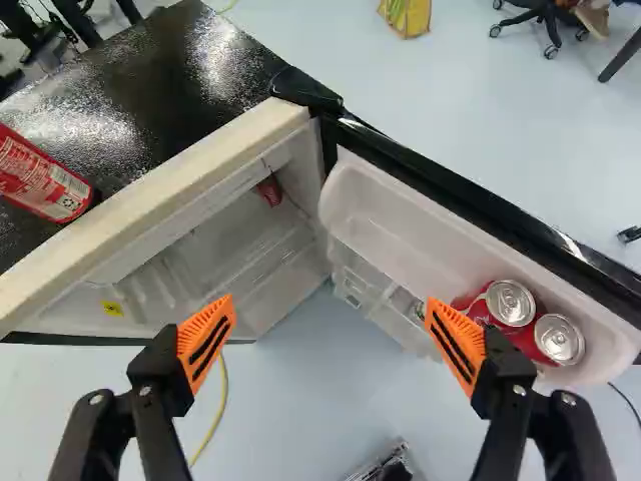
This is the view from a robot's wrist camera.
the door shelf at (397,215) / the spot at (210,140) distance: 26.1cm.
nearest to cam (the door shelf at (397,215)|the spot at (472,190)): The spot at (472,190).
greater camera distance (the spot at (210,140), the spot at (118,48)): The spot at (118,48).
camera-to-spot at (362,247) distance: 41.2cm.
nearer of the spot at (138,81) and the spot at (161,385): The spot at (161,385).
